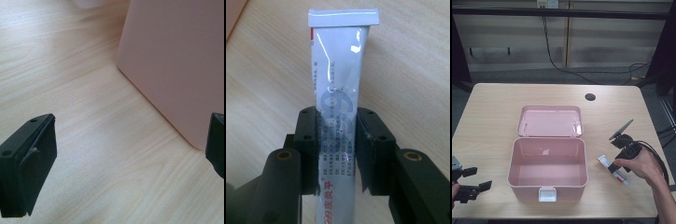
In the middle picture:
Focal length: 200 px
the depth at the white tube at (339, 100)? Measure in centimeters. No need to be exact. ~9 centimeters
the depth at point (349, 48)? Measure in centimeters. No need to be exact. ~9 centimeters
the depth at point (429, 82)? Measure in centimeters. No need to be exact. ~13 centimeters
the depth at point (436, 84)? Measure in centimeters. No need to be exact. ~13 centimeters
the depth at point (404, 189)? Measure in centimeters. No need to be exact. ~6 centimeters
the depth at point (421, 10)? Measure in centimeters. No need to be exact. ~12 centimeters
